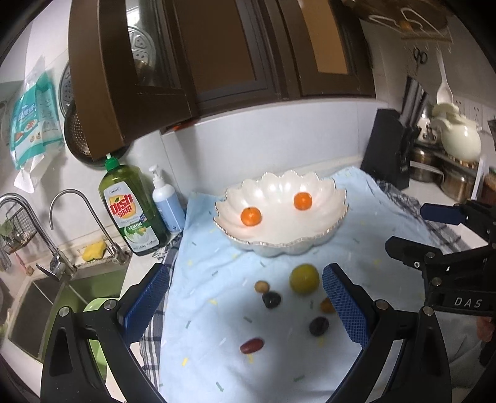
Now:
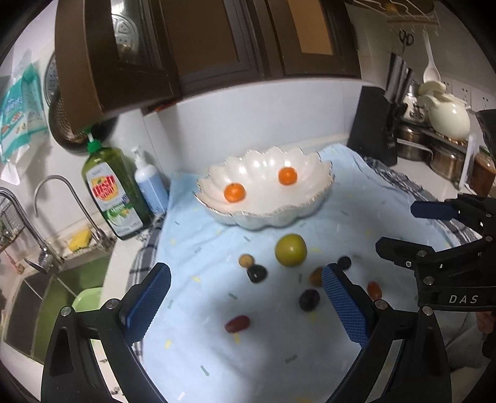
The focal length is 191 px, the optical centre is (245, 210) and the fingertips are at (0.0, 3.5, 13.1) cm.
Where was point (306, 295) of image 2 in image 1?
[316, 322]
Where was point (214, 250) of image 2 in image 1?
[230, 274]
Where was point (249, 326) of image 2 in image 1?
[262, 348]
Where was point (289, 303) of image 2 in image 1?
[300, 328]
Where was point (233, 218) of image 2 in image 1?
[251, 246]
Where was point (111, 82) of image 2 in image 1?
[131, 109]
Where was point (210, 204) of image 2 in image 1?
[227, 229]
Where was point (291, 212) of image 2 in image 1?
[307, 243]
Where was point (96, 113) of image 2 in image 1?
[118, 143]
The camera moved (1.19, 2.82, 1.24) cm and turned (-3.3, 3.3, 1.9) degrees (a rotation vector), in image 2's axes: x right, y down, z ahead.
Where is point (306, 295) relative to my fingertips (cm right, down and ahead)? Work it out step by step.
Match in image 1: (316, 322)
Lens distortion: too large to triangulate
Depth ≈ 20.5 cm
Right of the camera ≈ 7.3 cm
Down from the camera ≈ 10.2 cm
From the fingertips = (right, down, depth) − fingertips = (7.3, 10.2, 20.5) − (0.0, 3.5, 13.1) = (7.3, 6.7, 7.4) cm
Would closing now pinch that exact spot? no
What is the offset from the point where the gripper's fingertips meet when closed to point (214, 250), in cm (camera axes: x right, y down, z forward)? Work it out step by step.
Match in image 1: (230, 274)
Lens distortion: too large to triangulate
Depth ≈ 32.1 cm
Right of the camera ≈ -5.4 cm
Down from the camera ≈ 6.9 cm
From the fingertips = (right, down, depth) − fingertips = (-5.4, 6.9, 32.1) − (0.0, 3.5, 13.1) = (-5.4, 3.4, 19.0) cm
Would closing now pinch that exact spot? no
